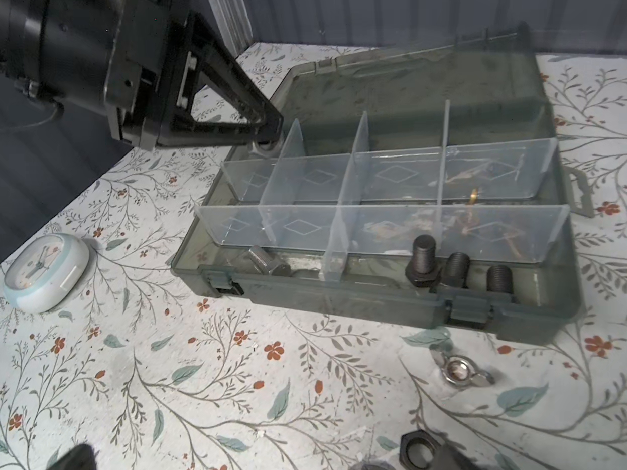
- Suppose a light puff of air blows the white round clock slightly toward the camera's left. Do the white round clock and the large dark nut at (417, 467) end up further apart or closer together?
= further apart
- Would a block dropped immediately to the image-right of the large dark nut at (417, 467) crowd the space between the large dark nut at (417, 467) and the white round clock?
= no
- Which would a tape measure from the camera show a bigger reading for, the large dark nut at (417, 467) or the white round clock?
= the white round clock
